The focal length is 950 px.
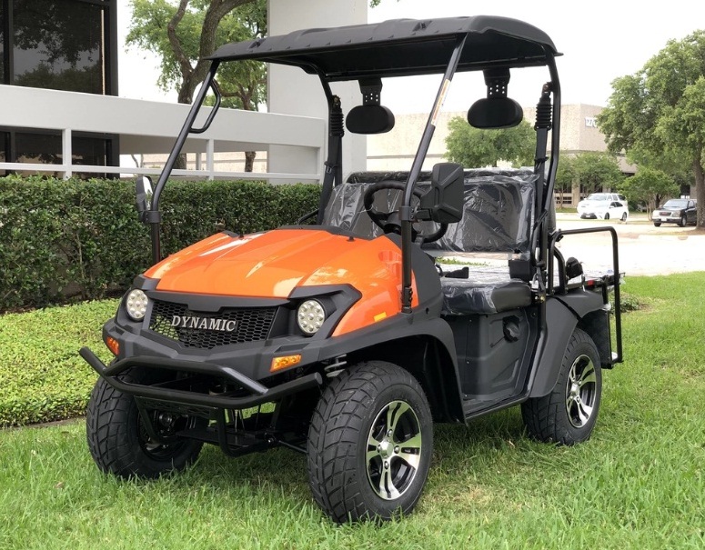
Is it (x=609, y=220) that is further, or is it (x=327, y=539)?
(x=609, y=220)

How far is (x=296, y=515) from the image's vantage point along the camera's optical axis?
3.95 metres

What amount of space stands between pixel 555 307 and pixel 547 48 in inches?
52.7

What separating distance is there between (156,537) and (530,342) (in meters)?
2.20

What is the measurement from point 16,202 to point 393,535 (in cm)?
711

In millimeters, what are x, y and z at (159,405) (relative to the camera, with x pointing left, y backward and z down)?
(809, -3996, 549)

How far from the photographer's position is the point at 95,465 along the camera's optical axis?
15.1ft

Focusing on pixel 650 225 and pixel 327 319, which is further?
pixel 650 225

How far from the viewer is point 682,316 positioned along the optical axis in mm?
10164

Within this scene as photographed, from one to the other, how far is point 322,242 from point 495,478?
1.40m

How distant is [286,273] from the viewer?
154 inches

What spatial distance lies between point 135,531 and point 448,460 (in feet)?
5.73

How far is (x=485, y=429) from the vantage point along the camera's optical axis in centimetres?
547

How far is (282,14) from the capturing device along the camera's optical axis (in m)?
15.7

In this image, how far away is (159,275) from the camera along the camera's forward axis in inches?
167

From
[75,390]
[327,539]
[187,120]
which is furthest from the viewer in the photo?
[75,390]

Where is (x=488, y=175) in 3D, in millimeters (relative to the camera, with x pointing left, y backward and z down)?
(-760, -5340, -561)

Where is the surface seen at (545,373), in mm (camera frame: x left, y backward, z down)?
(-970, -4793, 494)

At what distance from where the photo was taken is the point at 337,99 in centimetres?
576

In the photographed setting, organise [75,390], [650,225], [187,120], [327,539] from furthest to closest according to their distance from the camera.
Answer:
[650,225] > [75,390] > [187,120] > [327,539]

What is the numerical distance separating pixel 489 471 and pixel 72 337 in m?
4.88

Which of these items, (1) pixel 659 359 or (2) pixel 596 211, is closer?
(1) pixel 659 359

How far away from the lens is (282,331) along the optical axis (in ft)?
12.5
